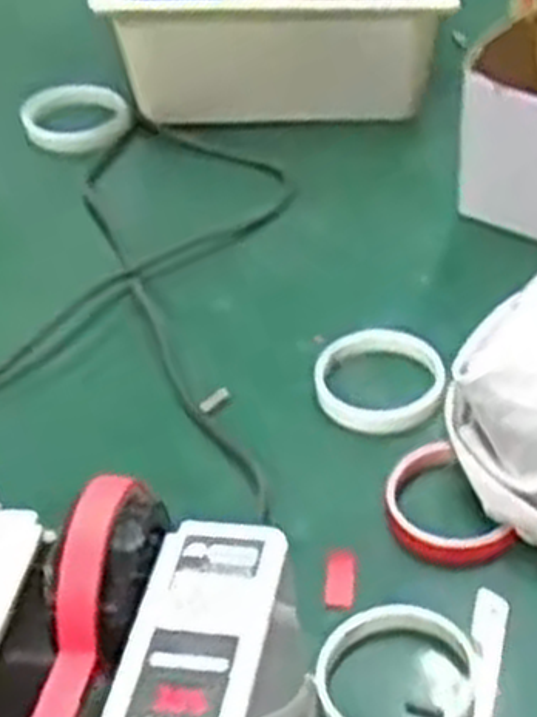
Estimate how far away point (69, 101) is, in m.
1.032
